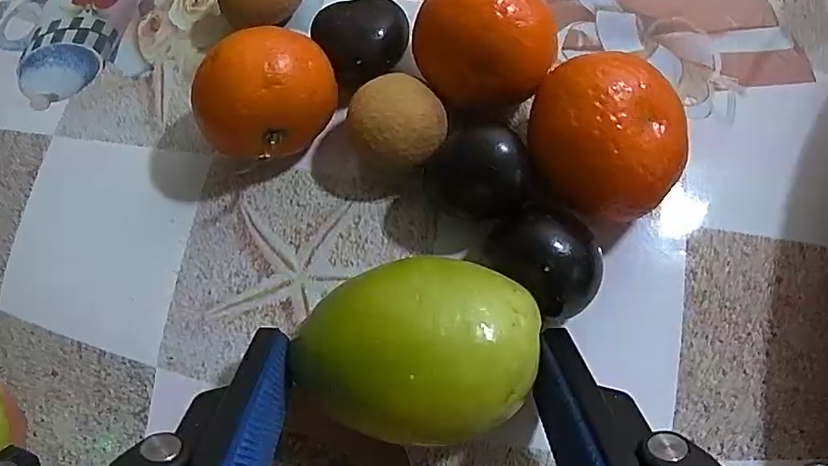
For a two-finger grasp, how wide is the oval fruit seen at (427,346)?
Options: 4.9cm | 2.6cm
4.9cm
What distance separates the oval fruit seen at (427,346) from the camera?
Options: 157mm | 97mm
97mm
